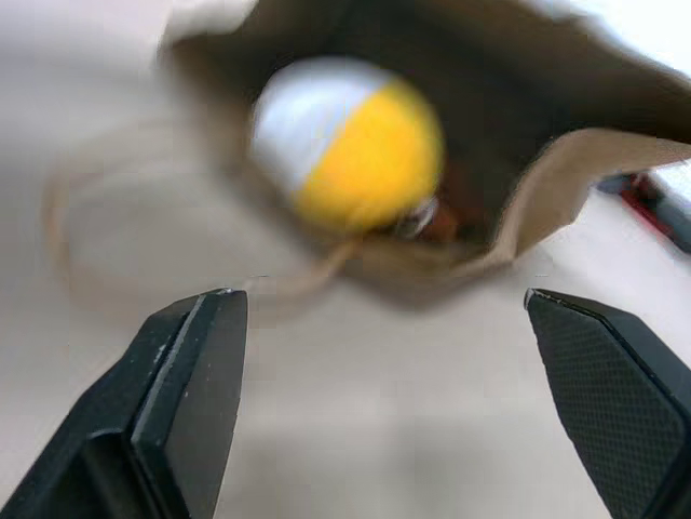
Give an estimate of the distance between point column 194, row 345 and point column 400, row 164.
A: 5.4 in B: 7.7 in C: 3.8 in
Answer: A: 5.4 in
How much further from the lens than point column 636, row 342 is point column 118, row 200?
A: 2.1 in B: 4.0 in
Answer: B: 4.0 in
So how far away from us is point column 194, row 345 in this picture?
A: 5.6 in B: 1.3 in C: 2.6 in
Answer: C: 2.6 in
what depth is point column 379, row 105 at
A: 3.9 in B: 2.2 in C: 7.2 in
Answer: C: 7.2 in
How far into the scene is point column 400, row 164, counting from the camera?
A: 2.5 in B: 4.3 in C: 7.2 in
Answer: C: 7.2 in
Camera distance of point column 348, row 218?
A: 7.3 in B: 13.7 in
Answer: A: 7.3 in
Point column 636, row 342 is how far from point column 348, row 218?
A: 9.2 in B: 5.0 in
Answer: B: 5.0 in
